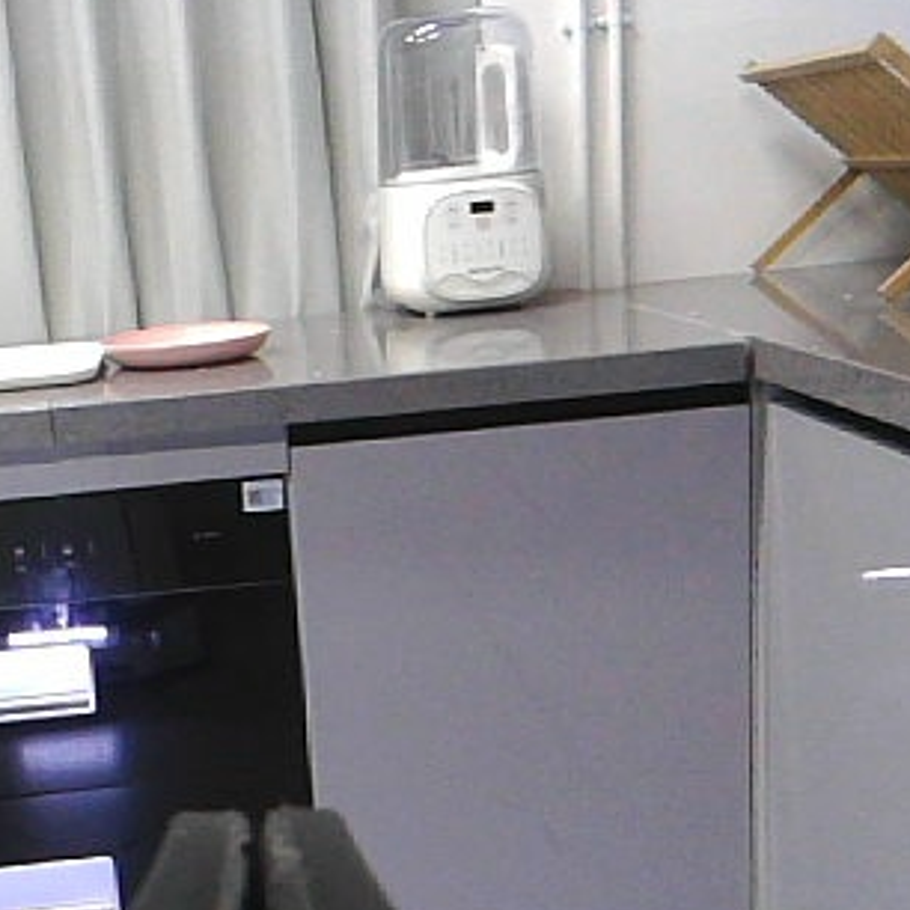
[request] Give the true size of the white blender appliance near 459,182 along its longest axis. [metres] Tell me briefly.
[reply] Somewhere around 0.35 meters.
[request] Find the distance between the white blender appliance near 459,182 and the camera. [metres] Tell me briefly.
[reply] The camera is 1.80 meters from the white blender appliance near 459,182.
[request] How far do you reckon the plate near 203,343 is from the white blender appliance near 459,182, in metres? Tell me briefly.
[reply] Close to 0.45 meters.
